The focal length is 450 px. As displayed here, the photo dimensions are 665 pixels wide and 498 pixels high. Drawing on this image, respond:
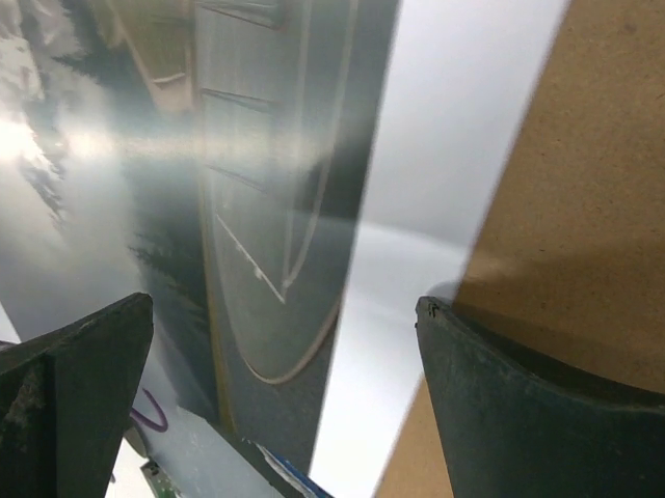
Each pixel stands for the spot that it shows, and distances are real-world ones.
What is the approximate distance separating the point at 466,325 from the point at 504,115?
0.053 m

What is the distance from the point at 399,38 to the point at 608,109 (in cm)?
5.0

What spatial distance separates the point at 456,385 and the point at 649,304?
0.159 ft

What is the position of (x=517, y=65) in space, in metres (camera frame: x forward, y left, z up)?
(0.107, -0.043, 0.042)

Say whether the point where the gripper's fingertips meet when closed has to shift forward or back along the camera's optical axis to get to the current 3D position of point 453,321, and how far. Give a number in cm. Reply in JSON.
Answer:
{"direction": "back", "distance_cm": 3.0}

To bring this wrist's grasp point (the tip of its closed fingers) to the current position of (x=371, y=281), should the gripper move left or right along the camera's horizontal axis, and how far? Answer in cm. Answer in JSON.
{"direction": "right", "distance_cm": 3.0}

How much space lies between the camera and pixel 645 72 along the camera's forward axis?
0.304ft

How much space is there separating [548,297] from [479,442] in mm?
48

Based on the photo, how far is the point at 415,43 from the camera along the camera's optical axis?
113 mm

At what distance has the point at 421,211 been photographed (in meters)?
0.134

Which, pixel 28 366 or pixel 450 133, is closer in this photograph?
pixel 28 366

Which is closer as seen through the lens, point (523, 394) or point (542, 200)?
point (523, 394)

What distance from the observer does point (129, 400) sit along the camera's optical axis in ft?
0.412

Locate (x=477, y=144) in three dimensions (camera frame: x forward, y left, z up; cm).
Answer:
(11.9, -3.7, 2.7)

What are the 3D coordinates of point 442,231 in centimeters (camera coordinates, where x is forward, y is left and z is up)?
(13.5, -3.2, 0.5)

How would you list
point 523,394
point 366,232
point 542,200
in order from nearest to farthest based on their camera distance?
point 523,394 < point 542,200 < point 366,232

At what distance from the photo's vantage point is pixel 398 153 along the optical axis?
12.9 centimetres

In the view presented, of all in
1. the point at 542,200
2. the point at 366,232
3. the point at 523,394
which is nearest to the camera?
the point at 523,394

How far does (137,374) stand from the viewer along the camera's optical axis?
13.0 cm

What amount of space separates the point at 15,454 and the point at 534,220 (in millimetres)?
125

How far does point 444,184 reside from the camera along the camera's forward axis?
0.127m

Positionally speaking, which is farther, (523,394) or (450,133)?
(450,133)

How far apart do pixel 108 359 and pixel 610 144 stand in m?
0.129

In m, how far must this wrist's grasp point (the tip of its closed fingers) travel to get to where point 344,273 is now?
0.026

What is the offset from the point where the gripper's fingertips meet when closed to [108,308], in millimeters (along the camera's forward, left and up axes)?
(-28, 45, 1)

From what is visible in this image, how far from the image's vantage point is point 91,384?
0.334 ft

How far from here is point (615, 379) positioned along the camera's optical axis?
12.3 centimetres
